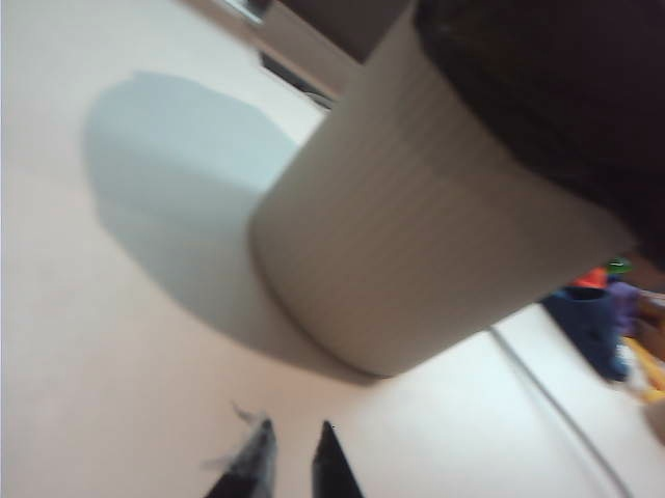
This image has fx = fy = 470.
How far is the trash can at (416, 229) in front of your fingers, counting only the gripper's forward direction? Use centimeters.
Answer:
Something like 16.8 cm.
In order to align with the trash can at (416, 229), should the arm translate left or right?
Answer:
That's right.
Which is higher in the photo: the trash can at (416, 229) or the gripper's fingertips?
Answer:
The trash can at (416, 229) is higher in the photo.
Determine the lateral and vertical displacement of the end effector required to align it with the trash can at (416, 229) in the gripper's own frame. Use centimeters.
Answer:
Move the gripper 4.9 cm to the right and 3.6 cm down.
